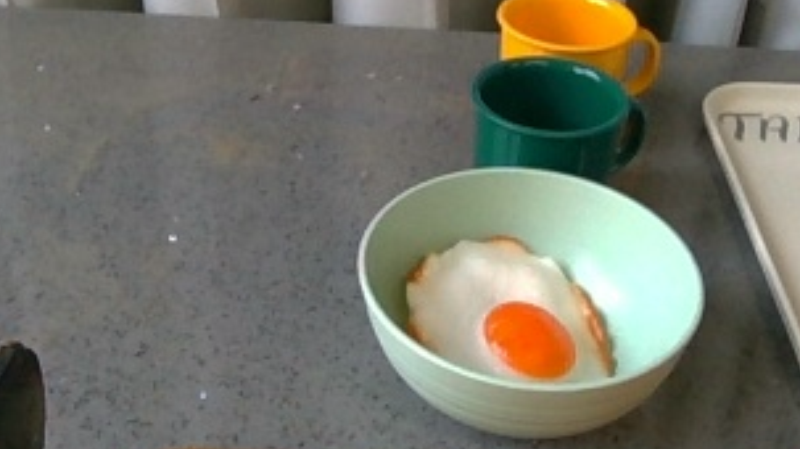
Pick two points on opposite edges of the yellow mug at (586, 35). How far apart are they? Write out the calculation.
True span: about 9.6 cm
Edges: (497, 9), (662, 57)
Apparent span = sqrt((662 - 497)^2 + (57 - 9)^2) = 172 px
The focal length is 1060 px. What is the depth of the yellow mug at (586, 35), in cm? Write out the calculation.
Distance from the camera = focal length * true span / apparent span = 1060 * 9.6 / 172 = 59.2 cm
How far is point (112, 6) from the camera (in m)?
0.762
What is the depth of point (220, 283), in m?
0.480
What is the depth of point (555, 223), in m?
0.462
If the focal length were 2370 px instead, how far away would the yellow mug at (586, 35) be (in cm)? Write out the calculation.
Distance from the camera = focal length * true span / apparent span = 2370 * 9.6 / 172 = 132.3 cm
